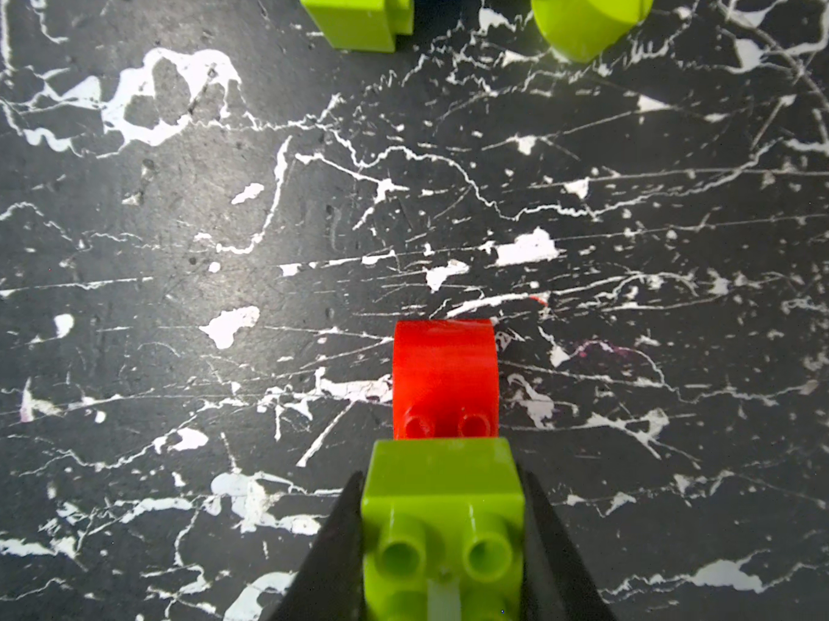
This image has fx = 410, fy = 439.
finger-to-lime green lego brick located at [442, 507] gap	20 mm
